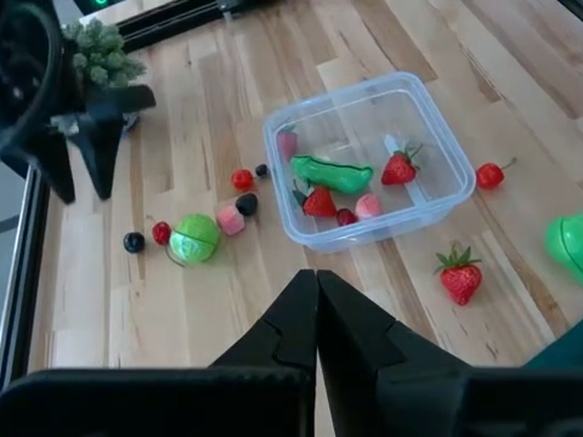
depth offset point (x=347, y=194) relative to point (x=542, y=239) (inches):
2.7
depth offset point (x=545, y=23) relative to point (x=344, y=397) (inches):
16.3
depth offset point (x=532, y=55) relative to point (x=569, y=186) (inches):
3.8
point (x=532, y=55) to point (x=569, y=186) straight line (inches):
7.5
distance camera to point (x=430, y=270) (inches):
14.2
point (x=430, y=270) / point (x=344, y=397) distance (inches):
12.2
